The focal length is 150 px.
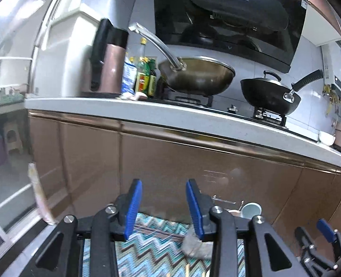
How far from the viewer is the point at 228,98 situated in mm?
827

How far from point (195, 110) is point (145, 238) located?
0.357 m

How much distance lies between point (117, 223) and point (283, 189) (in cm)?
48.1

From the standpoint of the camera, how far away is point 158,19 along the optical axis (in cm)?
61.9

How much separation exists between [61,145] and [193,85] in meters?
0.539

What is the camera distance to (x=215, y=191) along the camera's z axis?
1.185 feet

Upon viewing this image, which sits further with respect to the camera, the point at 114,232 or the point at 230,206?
the point at 230,206

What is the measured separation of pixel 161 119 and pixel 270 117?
55.1cm

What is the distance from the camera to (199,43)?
0.710 m

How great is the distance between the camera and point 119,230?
2.41 inches

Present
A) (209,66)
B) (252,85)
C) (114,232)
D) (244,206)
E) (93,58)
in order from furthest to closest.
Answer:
(252,85) → (209,66) → (93,58) → (244,206) → (114,232)

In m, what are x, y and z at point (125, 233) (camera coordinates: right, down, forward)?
(-0.023, 0.049, 0.061)

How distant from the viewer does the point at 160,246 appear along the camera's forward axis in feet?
0.994

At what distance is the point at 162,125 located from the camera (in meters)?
0.336

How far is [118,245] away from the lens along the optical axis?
0.922ft

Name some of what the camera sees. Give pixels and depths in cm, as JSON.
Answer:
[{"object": "brown cabinet", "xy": [189, 164], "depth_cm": 35.1}, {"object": "zigzag mat", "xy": [152, 249], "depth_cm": 29.1}]

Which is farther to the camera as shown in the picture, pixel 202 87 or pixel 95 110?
pixel 202 87

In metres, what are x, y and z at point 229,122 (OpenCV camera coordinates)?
(0.132, -0.036, 0.305)
